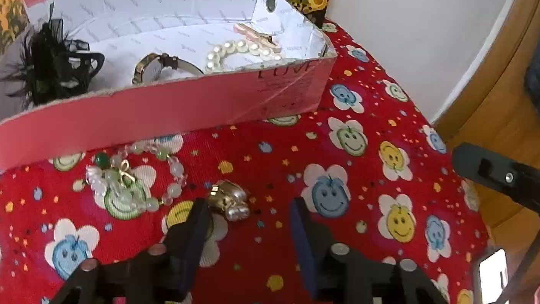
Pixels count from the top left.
(1) Printing this photo line by line beginning at the top, would the black feathered hair ornament start printing earlier than the gold brooch-like earring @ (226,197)?
Solution: yes
(2) When the black feathered hair ornament is pulled away from the gold brooch-like earring, which side of the black feathered hair ornament goes first, right or left?
Solution: left
(3) A sideways reach starts at the gold brooch-like earring and ends at the black feathered hair ornament. Which image direction is that, right or left?
Solution: left
(4) If the picture loses rows of pixels from its bottom, does the black feathered hair ornament outlast the gold brooch-like earring?
Solution: yes
